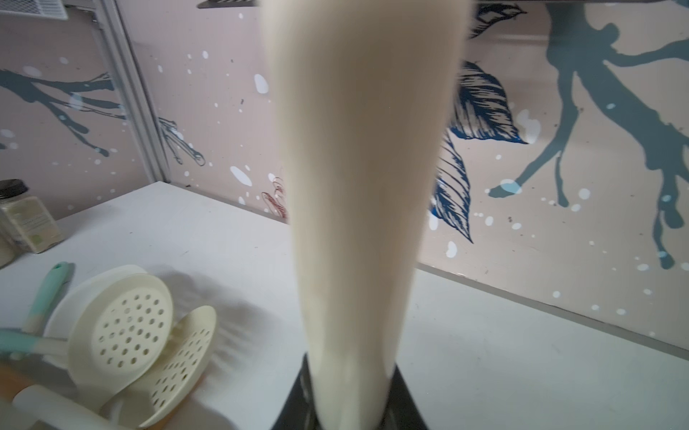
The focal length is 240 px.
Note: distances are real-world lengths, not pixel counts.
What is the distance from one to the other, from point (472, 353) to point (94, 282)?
1.566 ft

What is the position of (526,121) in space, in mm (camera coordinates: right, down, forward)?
(246, -118, 325)

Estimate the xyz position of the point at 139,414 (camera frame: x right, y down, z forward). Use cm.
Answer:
(-18.1, 16.5, 21.7)

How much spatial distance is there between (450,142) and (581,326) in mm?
301

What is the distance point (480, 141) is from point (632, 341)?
0.332 meters

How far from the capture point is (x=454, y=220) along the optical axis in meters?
0.414

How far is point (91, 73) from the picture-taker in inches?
20.01

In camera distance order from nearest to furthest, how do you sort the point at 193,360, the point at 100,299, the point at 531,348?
1. the point at 193,360
2. the point at 100,299
3. the point at 531,348

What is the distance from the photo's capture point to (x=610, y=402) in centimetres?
26.1

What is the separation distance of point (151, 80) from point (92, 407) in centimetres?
60.3

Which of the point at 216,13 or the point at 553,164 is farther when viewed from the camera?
the point at 216,13

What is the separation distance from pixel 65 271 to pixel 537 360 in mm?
660

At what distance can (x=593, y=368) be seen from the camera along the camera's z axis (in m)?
0.289

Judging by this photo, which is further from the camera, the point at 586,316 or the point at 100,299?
the point at 586,316

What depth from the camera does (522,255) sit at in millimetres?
389

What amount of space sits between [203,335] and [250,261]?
0.167 m

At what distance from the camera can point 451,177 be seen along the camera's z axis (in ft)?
1.286

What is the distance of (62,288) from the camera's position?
0.346 m

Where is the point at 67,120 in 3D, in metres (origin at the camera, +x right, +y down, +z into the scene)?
(-0.564, -0.180, 0.494)

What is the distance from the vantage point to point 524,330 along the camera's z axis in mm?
326

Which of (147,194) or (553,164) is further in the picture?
(147,194)

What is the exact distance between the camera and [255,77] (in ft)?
1.496

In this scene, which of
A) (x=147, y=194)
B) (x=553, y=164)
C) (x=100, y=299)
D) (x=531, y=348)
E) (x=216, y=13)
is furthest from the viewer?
(x=147, y=194)
